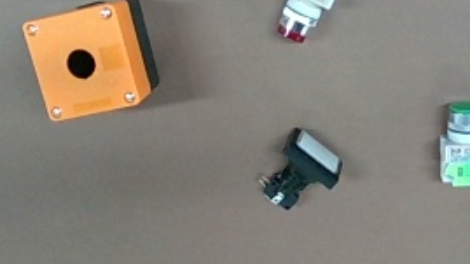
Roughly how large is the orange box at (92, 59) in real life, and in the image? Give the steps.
Physical span ≈ 8.5 cm
Endpoints: (38, 73), (149, 45)
Apparent span = √((149 − 38)² + (73 − 45)²) = 114 px
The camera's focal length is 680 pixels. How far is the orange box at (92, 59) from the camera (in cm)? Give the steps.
Distance from the camera = focal length × physical span / apparent span = 680 × 8.5 / 114 = 50.7 cm
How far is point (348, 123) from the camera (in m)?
0.562
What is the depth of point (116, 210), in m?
0.587
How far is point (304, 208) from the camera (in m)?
0.579
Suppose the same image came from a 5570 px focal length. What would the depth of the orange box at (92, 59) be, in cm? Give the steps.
Distance from the camera = focal length × physical span / apparent span = 5570 × 8.5 / 114 = 415.3 cm
